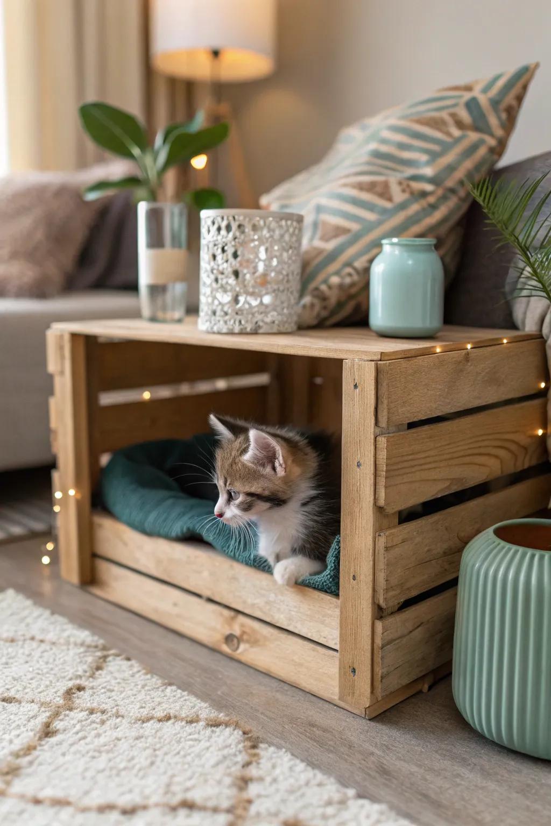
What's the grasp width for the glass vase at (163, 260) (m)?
Probably around 0.06 metres.
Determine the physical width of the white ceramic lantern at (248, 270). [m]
Best guess: 0.12 metres.
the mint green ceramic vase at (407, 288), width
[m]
It measures about 0.08 metres.
